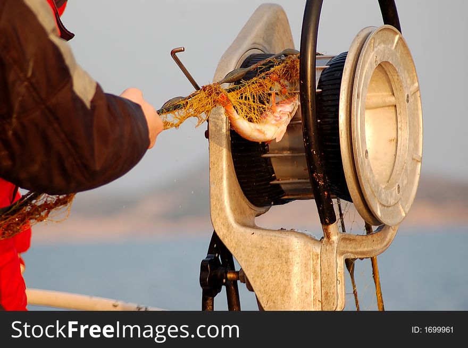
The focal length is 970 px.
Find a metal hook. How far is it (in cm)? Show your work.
Position in the image: (183, 67)
Endpoints: (174, 48), (197, 90)
Apparent size = √((197 − 174)² + (90 − 48)²) = 48 px
Physical size ≈ 8.6 cm
Distance from the camera = focal length × physical size ÷ apparent size = 970 × 8.6 ÷ 48 = 173.8 cm
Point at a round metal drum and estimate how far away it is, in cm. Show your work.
Position in the image: (381, 126)
Endpoints: (377, 28), (384, 223)
Apparent size = √((384 − 377)² + (223 − 28)²) = 195 px
Physical size ≈ 37.7 cm
Distance from the camera = focal length × physical size ÷ apparent size = 970 × 37.7 ÷ 195 = 187.5 cm
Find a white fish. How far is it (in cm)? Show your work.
Position in the image: (268, 122)
Endpoints: (231, 126), (295, 112)
Apparent size = √((295 − 231)² + (126 − 112)²) = 66 px
Physical size ≈ 11.7 cm
Distance from the camera = focal length × physical size ÷ apparent size = 970 × 11.7 ÷ 66 = 172.0 cm
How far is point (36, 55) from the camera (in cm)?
116.5
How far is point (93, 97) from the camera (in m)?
1.215
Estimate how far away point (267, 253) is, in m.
1.766
